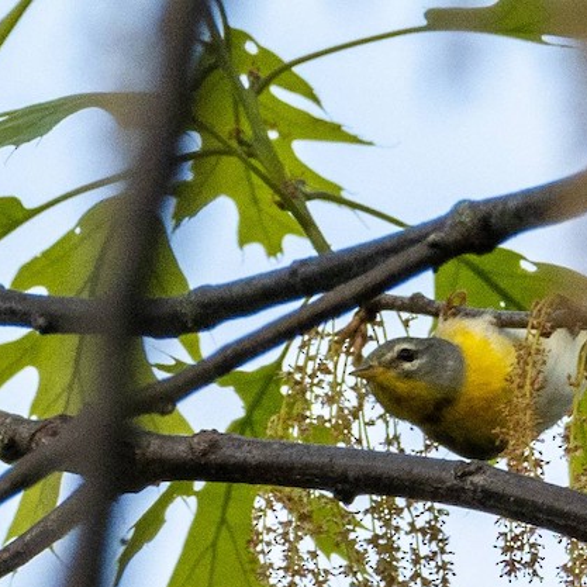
From the camera's viewpoint, the closer of the spot at pixel x=280, y=537 and the spot at pixel x=218, y=504 is the spot at pixel x=280, y=537.
In camera coordinates, the bird has a depth of 0.72 m.
The green leaf at x=68, y=351 appears at a camera distance of 0.76 m.
From the green leaf at x=68, y=351 to the bird at x=470, y=380 it is 0.13 m.
In camera coordinates, the spot at pixel x=96, y=449 has a depth of 0.33 m.
As the crow flies, the spot at pixel x=96, y=449 to the spot at pixel x=218, y=504 is 0.44 m.
